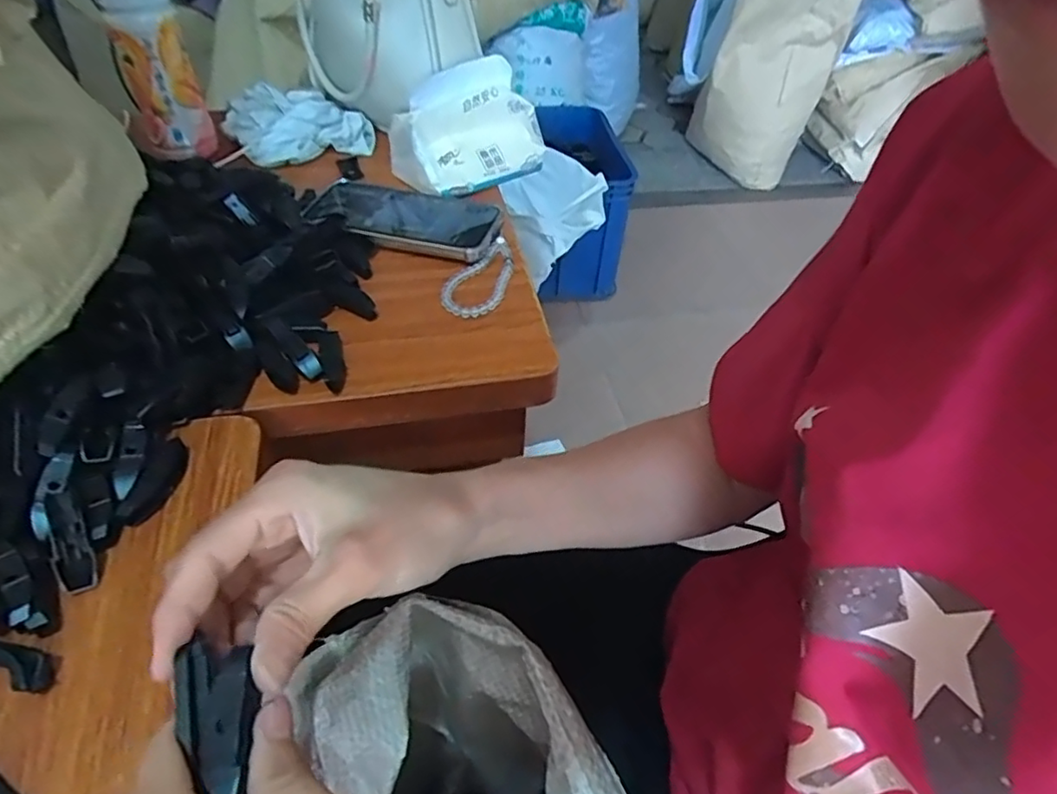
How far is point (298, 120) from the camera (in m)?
0.655
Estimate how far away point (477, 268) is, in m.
0.508
